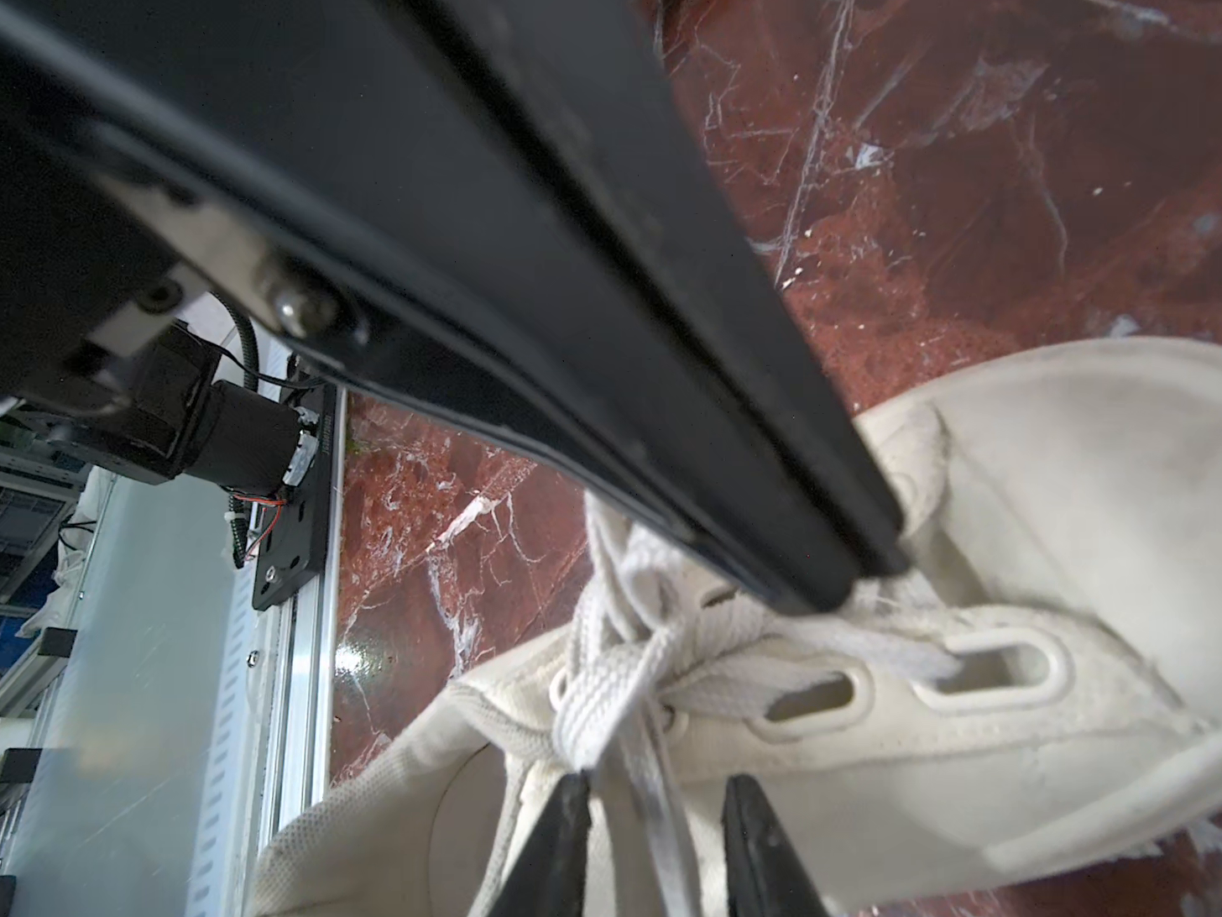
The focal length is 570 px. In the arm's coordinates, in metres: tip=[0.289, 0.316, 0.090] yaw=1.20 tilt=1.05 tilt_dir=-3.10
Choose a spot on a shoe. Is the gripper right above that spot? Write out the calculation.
Shoe: at (1158, 612)
Where the gripper would land: (647, 799)
Error right in the image ≈ 0.077 m
Error up in the image ≈ 0.025 m
Image right, in the arm's axes = (cos(yaw), sin(yaw)) = (cos(1.20), sin(1.20)) = (0.362, 0.932)
Image up, in the arm's axes = (-sin(yaw), cos(yaw)) = (-0.932, 0.362)
Move = error right × image right + error up × image up = 0.077 × (0.362, 0.932) + 0.025 × (-0.932, 0.362) = (0.005, 0.081) m
New position = tip + move = (0.289, 0.316) + (0.005, 0.081) = (0.294, 0.397) m
Length of the move = √(0.005² + 0.081²) = 0.081 m
Lined up (within 0.02 m)? 0.081 ≥ 0.02, so no
